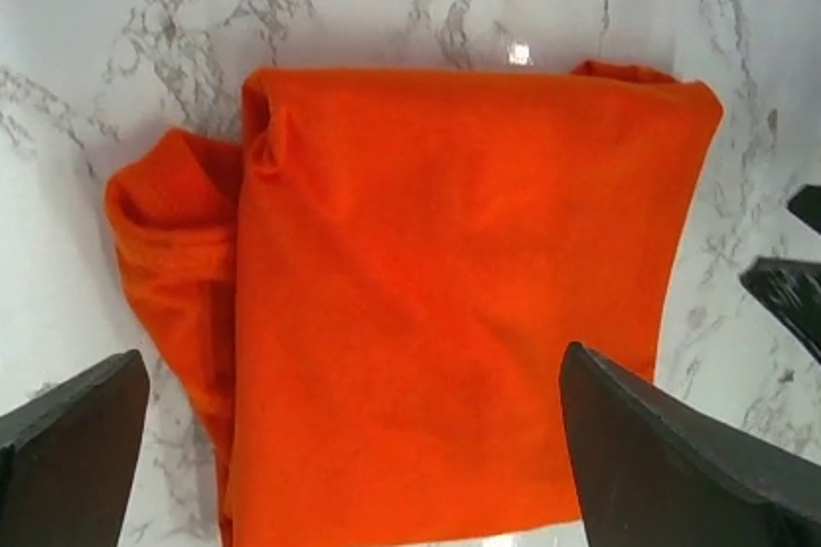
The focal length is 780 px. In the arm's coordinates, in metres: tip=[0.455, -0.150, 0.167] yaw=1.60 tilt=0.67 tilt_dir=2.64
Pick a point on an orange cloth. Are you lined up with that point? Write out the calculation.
Orange cloth: pixel (362, 283)
Where the gripper would land if it went straight down: (208, 209)
Offset right in the image ~ 0.053 m
Offset up in the image ~ -0.031 m
Image right, in the arm's axes = (cos(yaw), sin(yaw)) = (cos(1.60), sin(1.60)) = (-0.029, 1.000)
Image up, in the arm's axes = (-sin(yaw), cos(yaw)) = (-1.000, -0.029)
Move = offset right * image right + offset up * image up = 0.053 * (-0.029, 1.000) + (-0.031) * (-1.000, -0.029) = (0.029, 0.054) m
Goal = tip + move = (0.455, -0.150) + (0.029, 0.054) = (0.484, -0.096) m
Length of the move = sqrt(0.029**2 + 0.054**2) = 0.061 m
Lined up (within 0.02 m)? 0.061 >= 0.02, so no
